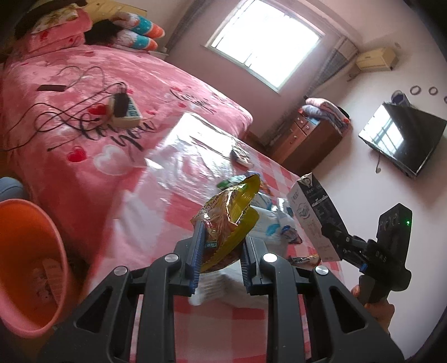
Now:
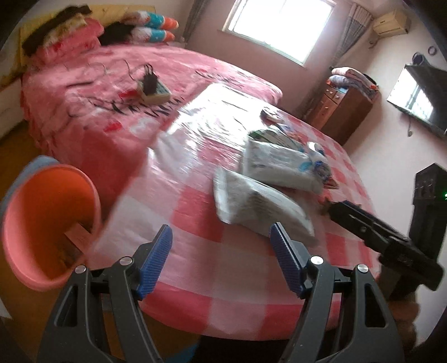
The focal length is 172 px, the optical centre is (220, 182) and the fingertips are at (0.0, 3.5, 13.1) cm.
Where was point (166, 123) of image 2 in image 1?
[132, 175]
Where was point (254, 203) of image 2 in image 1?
[222, 285]
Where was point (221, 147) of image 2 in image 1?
[189, 205]
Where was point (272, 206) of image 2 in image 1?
[237, 285]
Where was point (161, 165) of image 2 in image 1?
[128, 238]
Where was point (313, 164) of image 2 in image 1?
[281, 228]
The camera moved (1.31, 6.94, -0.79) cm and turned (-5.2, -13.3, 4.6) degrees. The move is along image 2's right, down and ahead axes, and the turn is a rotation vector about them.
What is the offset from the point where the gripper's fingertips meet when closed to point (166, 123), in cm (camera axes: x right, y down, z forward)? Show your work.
Match in image 1: (132, 175)
Lens distortion: too large to triangulate
Depth by eye ≈ 24.2 cm
Right of the camera ≈ -8.3 cm
Down from the camera ≈ -9.0 cm
From the fingertips = (right, down, depth) − fingertips = (-8.3, -9.0, 24.2) − (0.0, 3.5, 13.1) = (-8.3, -12.5, 11.1) cm
Between the fingers? no
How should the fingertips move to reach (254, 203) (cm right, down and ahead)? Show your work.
Match in image 1: (222, 285)
Lens distortion: too large to triangulate
Depth by eye ≈ 16.7 cm
Right of the camera = (x − centre x) × depth / focal length = (254 − 220) × 16.7 / 172 = 3.3 cm
Down from the camera = (y − centre y) × depth / focal length = (203 − 182) × 16.7 / 172 = 2.0 cm
From the fingertips = (right, down, depth) − fingertips = (3.3, 2.0, 16.7) − (0.0, 3.5, 13.1) = (3.3, -1.5, 3.6) cm
Between the fingers? no
